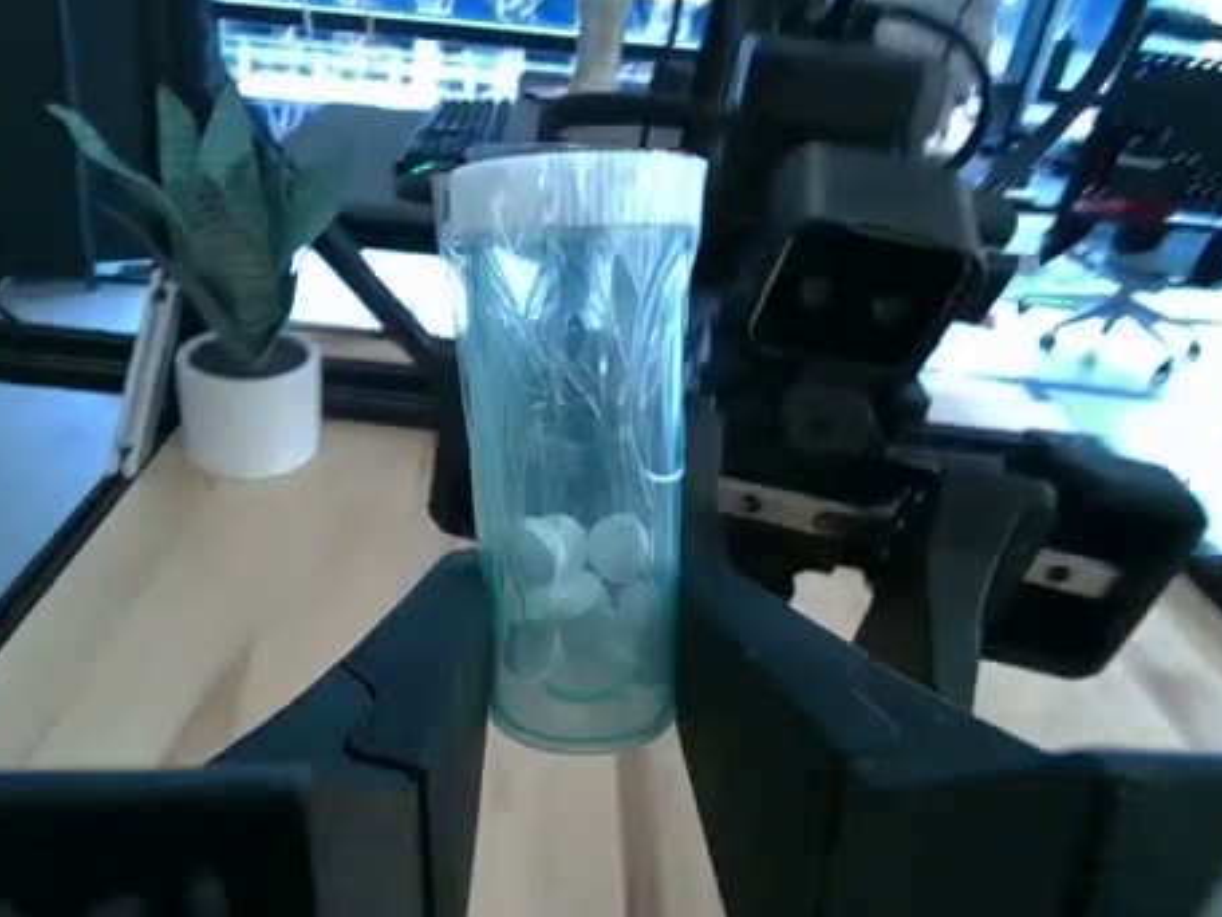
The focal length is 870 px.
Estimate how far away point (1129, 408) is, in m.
2.878
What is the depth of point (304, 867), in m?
0.036
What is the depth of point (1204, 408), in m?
2.934
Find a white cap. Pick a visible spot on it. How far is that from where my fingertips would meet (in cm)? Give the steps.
Where the fingertips would meet: pixel (585, 585), depth ≈ 10.9 cm
White cap: pixel (574, 194), depth ≈ 8.6 cm
Forward = object depth - fingertip depth = 8.6 - 10.9 = -2.3 cm
Right of the fingertips ≈ -0.3 cm
Down from the fingertips ≈ -4.2 cm
Straight-line distance = √(forward² + right² + down²) = √((-2.3)² + (-0.3)² + (-4.2)²) = 4.8 cm
